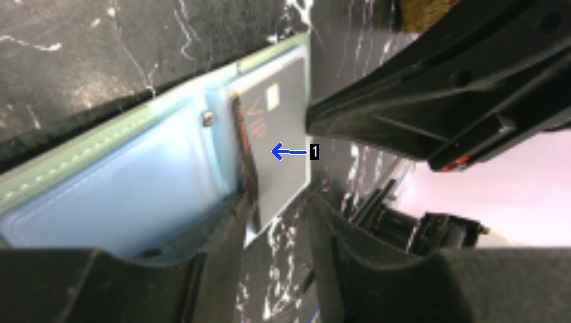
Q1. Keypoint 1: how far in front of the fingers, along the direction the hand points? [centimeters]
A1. 2.0 cm

